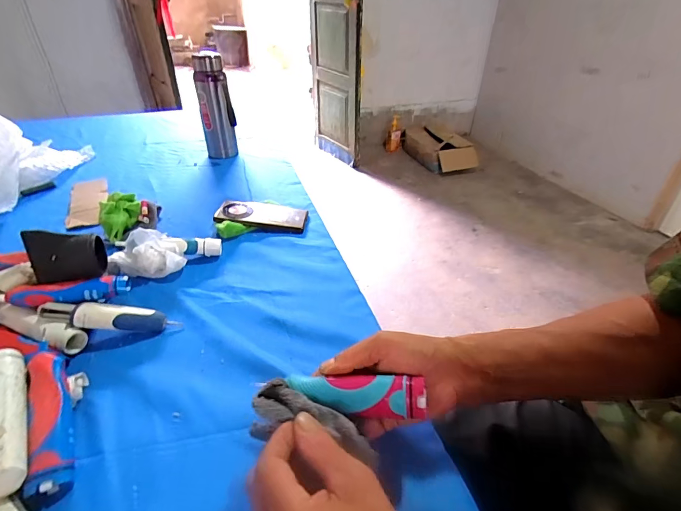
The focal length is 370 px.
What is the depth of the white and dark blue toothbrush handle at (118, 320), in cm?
44.8
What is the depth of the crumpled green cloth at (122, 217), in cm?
64.7
